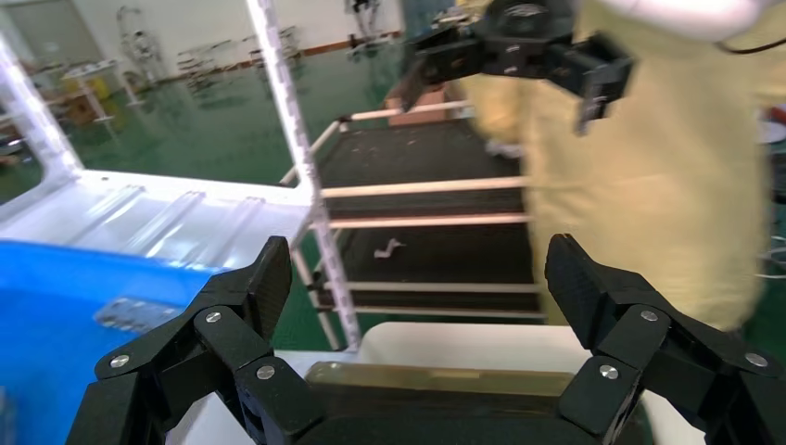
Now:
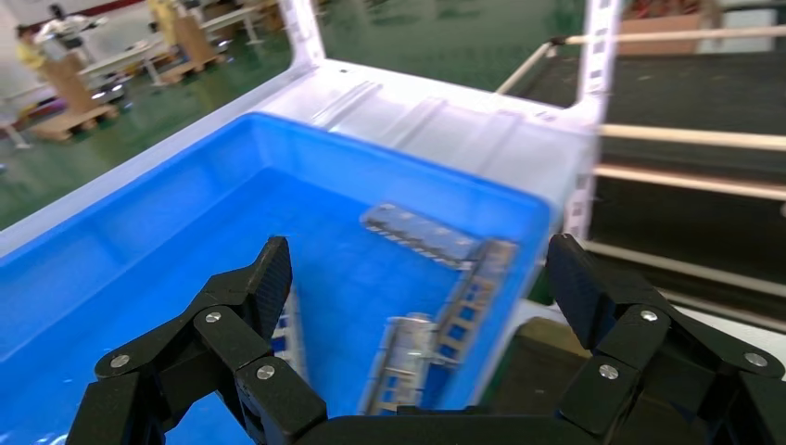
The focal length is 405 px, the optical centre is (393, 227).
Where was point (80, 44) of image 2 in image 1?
out of view
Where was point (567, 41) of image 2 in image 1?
[353, 118]
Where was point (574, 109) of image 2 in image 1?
[299, 188]
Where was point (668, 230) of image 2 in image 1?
[459, 258]
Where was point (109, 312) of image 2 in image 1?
out of view
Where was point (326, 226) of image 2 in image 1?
[62, 330]
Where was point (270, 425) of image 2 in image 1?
on the gripper
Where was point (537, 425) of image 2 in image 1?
on the gripper
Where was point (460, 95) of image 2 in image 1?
[215, 188]
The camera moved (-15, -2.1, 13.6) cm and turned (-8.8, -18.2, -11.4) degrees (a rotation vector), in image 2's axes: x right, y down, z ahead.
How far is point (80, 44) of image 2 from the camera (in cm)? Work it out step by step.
Same point in image 1: out of view, so can't triangulate
Depth ≈ 356.9 cm
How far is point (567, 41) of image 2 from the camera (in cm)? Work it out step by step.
Same point in image 1: (353, 118)
Lens distortion: small
Without the rotation = (353, 118) rotated by (8.8, 18.2, 11.4) degrees = (515, 51)
Parallax in x = 515 - 567 = -52 px
Pixels from centre = 515 - 393 = 122 px
Depth = (focal length * move right - pixels from centre * move ahead) / parallax = (405 * (-15) - 122 * 13.6) / (-52) = (-6075 - 1659.2) / (-52) = -7734.2 / (-52) = 148.7 cm
